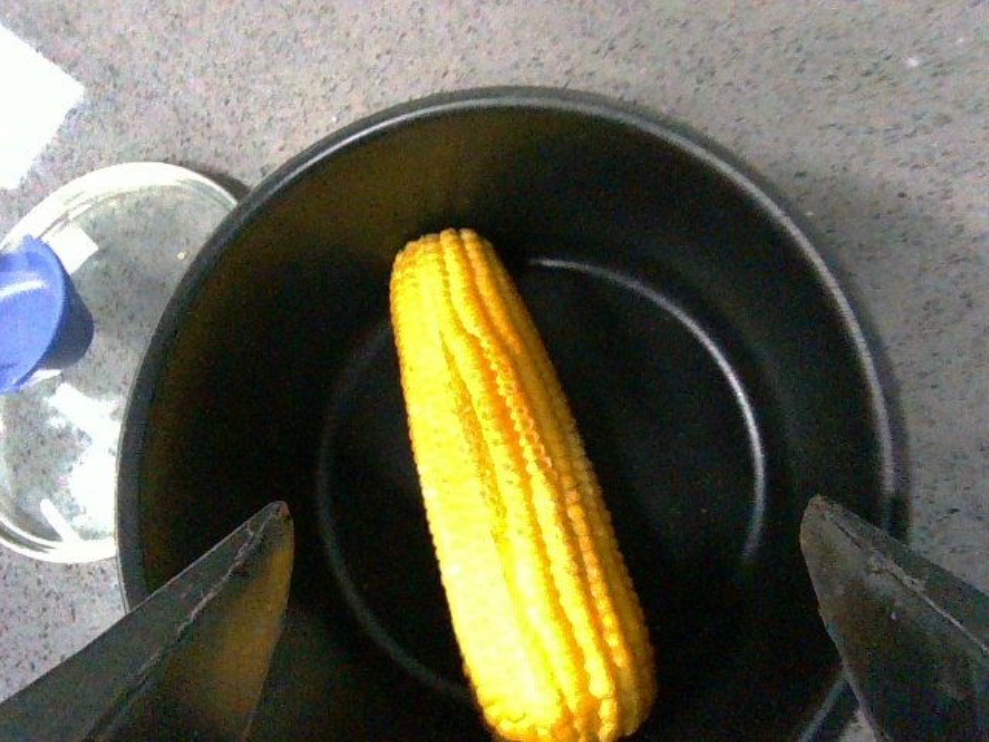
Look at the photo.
### Gripper pointing at the pot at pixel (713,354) with under 0.042 m of offset from its axis? Return a boolean.
False

### From what the wrist cam shows, up or down to be dead-on the corn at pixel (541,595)?
Down

### In the direction the gripper is pointing, how far off is the corn (metres)?
0.027 m

### Forward gap along the gripper's axis between gripper tips and the pot (metres)?
0.097 m

